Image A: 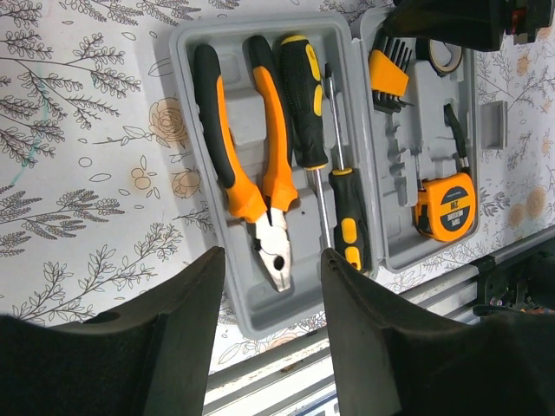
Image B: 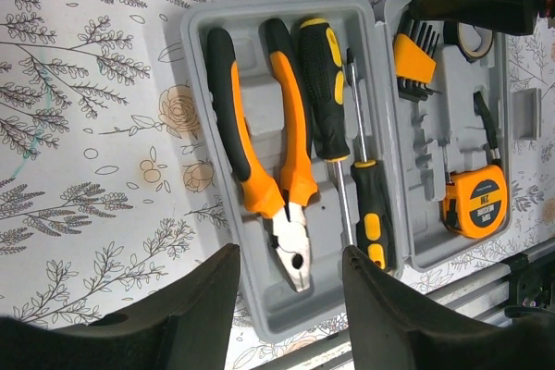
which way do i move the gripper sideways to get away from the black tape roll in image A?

Left

